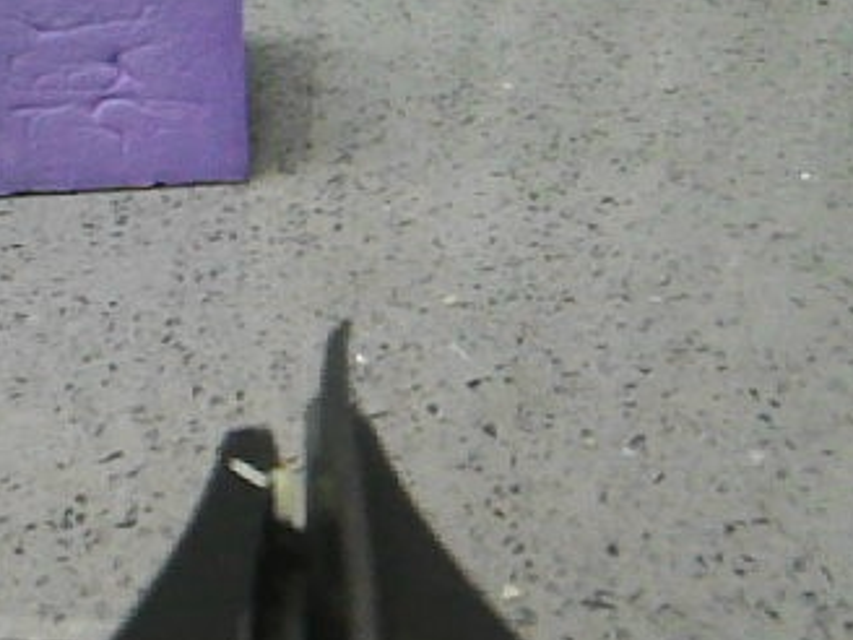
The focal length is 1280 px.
the purple cube near (97, 3) left/right from fingers ... 4 cm left
end effector to the purple cube near (97, 3) axial ... 15 cm
